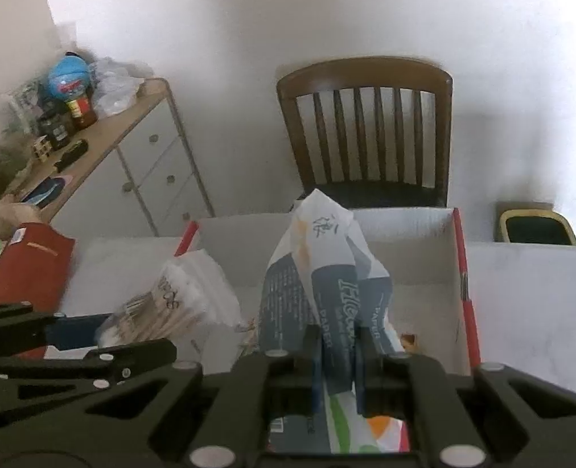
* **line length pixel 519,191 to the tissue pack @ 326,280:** 1.247 m
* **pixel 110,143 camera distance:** 0.941 m
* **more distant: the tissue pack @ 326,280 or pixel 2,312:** pixel 2,312
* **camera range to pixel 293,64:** 1.063 m
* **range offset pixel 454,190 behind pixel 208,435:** 1.148 m
